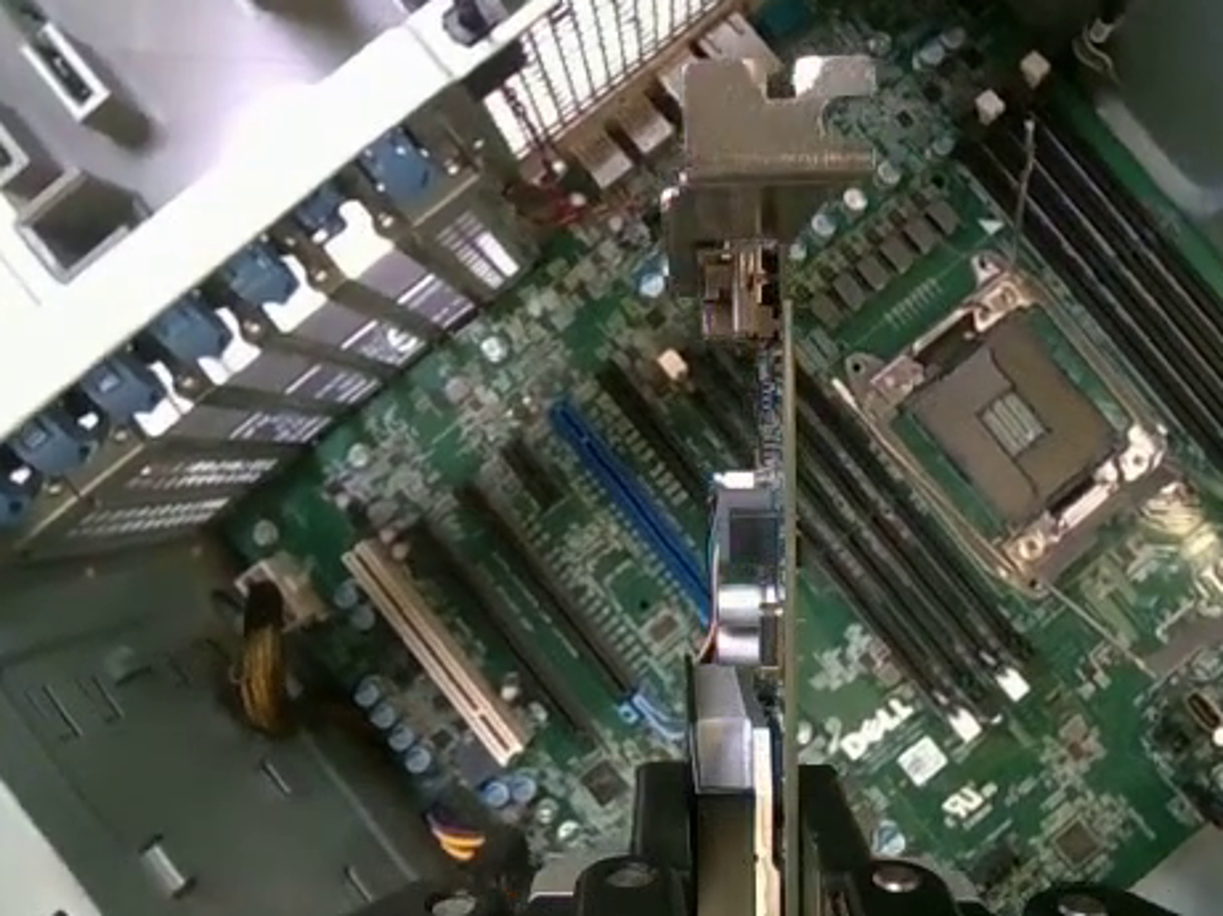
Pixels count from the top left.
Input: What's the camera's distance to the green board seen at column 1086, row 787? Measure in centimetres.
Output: 33.9 cm
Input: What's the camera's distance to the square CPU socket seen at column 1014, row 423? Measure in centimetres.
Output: 35.0 cm
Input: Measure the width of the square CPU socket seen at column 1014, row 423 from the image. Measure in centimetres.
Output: 5.7 cm
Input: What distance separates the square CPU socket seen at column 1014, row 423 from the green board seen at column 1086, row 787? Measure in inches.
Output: 4.8 in
